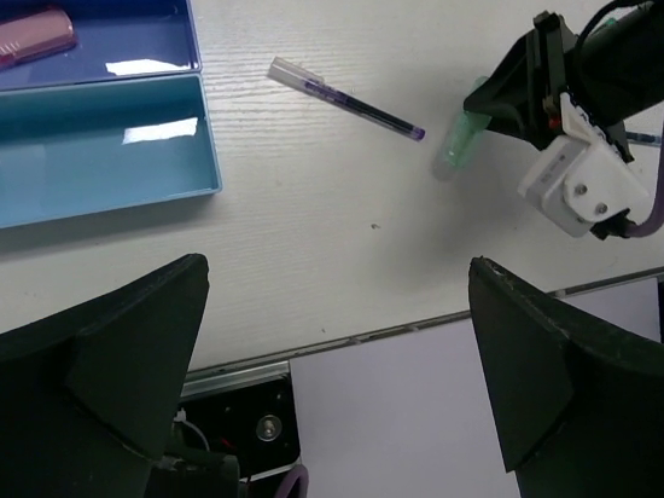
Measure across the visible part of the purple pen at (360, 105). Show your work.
Real size ≈ 14.0 cm
Endpoints: (270, 66), (423, 132)
Apparent size = √((423 - 270)² + (132 - 66)²) = 167 px
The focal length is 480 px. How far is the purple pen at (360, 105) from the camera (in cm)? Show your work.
Distance from the camera = focal length × real size / apparent size = 480 × 14.0 / 167 = 40.2 cm
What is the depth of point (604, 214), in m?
0.25
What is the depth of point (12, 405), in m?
0.07
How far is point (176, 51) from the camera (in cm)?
34.9
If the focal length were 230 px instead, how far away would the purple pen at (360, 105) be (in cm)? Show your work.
Distance from the camera = focal length × real size / apparent size = 230 × 14.0 / 167 = 19.3 cm
